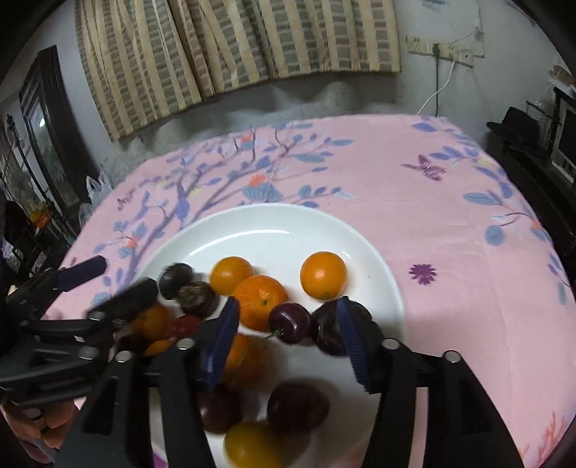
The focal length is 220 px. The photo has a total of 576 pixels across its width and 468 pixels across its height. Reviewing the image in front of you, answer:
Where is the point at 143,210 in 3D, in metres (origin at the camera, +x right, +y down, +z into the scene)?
(-0.276, -0.066, 0.352)

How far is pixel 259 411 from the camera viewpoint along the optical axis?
12.7cm

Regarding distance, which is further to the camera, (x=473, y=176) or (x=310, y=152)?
(x=310, y=152)

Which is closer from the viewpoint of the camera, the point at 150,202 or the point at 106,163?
the point at 150,202

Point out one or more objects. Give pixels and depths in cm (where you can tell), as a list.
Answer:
- orange (261, 301): 15.1 cm
- dark red cherry (290, 322): 12.9 cm
- white plate (274, 223): 22.9 cm
- striped curtain (234, 47)

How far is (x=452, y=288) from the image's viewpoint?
0.155m

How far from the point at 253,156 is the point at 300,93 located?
59.9cm

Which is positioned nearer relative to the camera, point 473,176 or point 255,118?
point 473,176

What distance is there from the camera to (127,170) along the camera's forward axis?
2.950 feet

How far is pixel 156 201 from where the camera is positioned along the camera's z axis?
0.357 m

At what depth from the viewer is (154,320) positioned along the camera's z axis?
161 mm

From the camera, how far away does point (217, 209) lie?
0.299m

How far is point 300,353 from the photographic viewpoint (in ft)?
0.502

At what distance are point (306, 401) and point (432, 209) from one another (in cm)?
23.9

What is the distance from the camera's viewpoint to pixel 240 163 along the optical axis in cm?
37.1

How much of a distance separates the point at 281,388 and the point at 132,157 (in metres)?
1.388

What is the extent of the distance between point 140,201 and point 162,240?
7.16 inches

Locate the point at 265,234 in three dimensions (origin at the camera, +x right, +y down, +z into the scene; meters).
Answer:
(-0.025, -0.012, 0.230)
